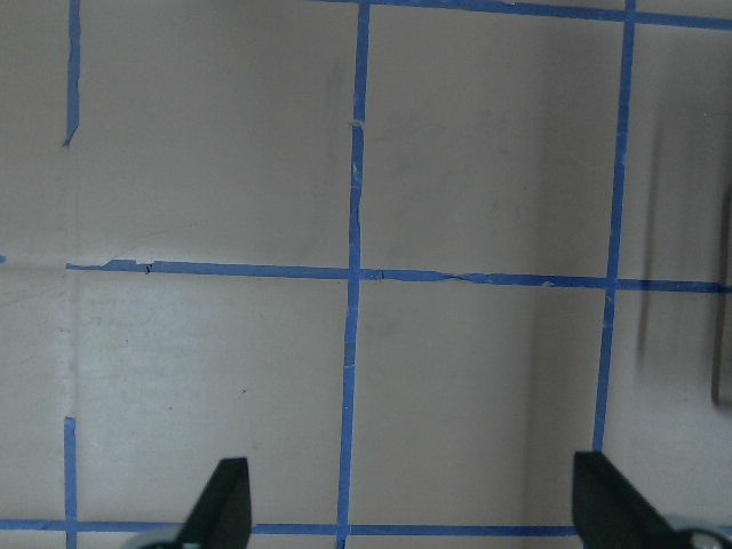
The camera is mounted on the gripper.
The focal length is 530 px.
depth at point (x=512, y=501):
49.7 centimeters
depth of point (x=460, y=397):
48.6 centimeters
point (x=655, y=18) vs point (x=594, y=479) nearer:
point (x=594, y=479)
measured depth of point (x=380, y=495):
48.9 centimeters
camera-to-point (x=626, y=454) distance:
50.0 centimeters
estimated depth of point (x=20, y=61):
43.9 centimeters
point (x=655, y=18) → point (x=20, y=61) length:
55.1 centimeters
